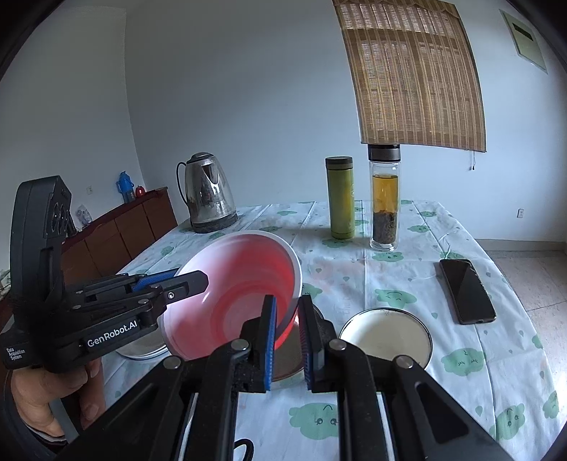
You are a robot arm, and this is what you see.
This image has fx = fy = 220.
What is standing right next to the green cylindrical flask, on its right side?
A clear bottle with a black lid

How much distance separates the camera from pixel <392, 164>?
1.2 feet

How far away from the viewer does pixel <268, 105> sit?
5.5 feet

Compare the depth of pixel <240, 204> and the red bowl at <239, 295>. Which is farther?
pixel <240, 204>

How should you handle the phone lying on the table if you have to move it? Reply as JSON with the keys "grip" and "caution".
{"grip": "hold it gently by its long edges", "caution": "avoid pressing on the screen or dropping it"}

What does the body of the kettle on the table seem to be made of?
Shiny metal, probably stainless steel

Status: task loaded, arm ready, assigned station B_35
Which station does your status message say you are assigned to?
B_35

